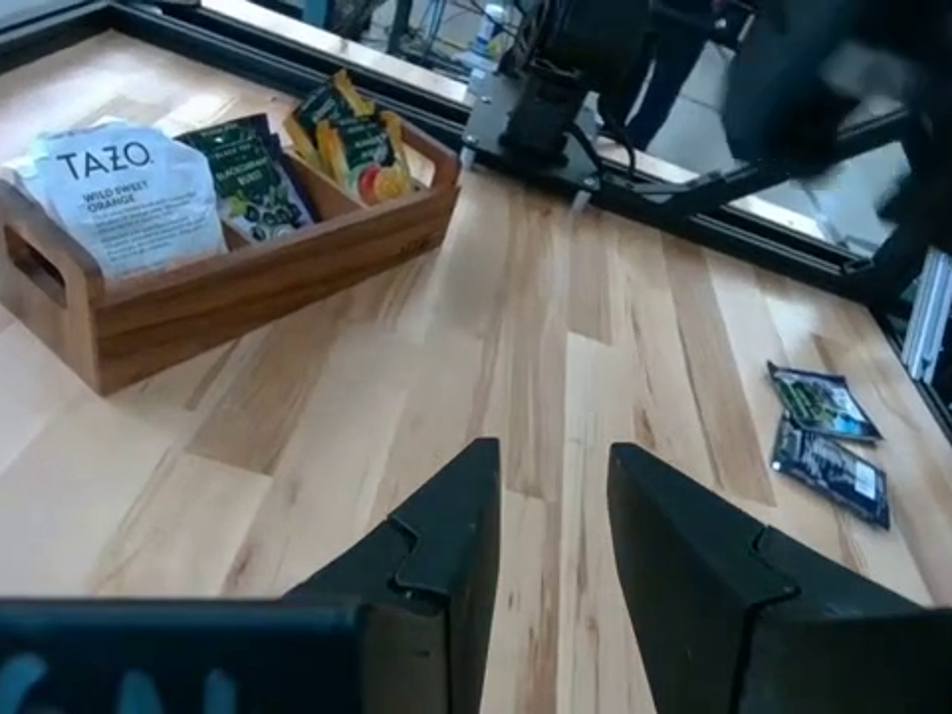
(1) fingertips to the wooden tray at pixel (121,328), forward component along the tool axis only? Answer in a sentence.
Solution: Measured along the approach axis, the fingertips are short of the wooden tray by 0.155 m.
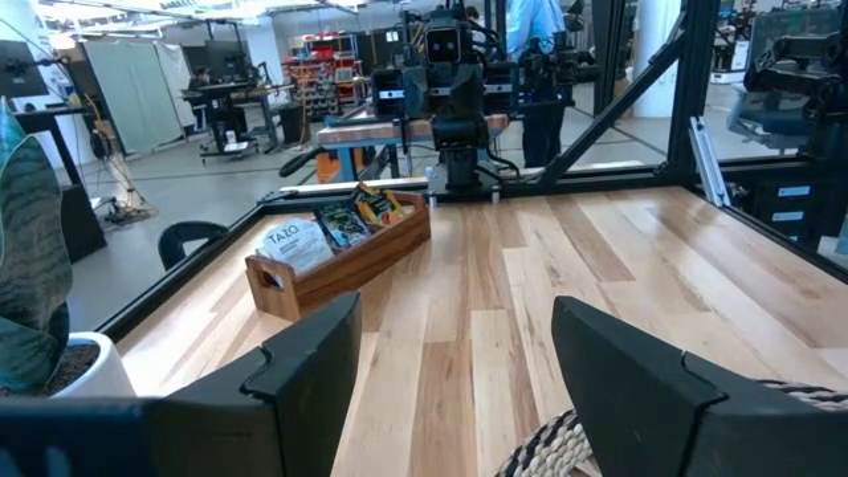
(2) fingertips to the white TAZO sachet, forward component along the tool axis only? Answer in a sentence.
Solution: Measured along the approach axis, the fingertips are short of the white TAZO sachet by 0.333 m.
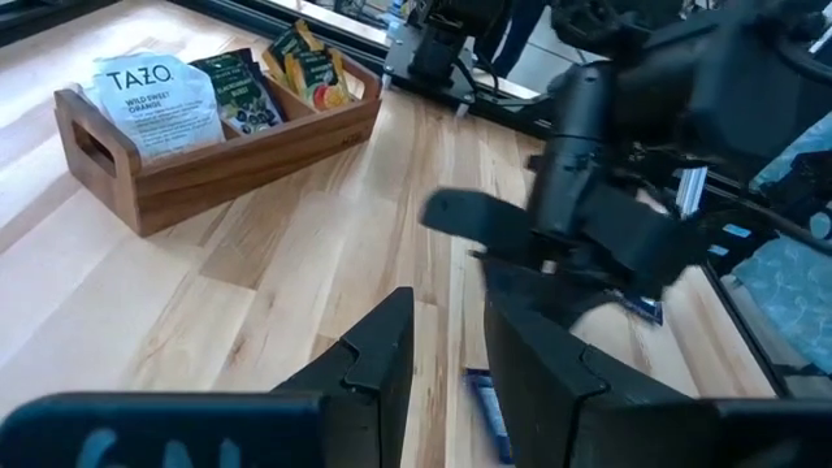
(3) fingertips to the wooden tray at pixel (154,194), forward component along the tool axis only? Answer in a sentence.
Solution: Measured along the approach axis, the fingertips are short of the wooden tray by 0.155 m.
